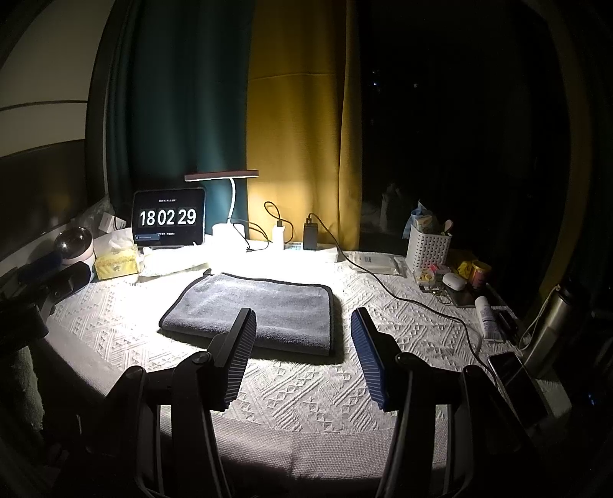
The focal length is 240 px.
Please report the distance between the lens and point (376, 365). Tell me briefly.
Depth: 7.6 cm.
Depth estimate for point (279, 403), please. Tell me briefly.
Maybe 25.3 cm.
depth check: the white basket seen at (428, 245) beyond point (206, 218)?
no
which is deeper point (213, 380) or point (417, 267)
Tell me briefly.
My answer is point (417, 267).
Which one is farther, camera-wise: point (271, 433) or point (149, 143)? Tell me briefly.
Point (149, 143) sits farther back.
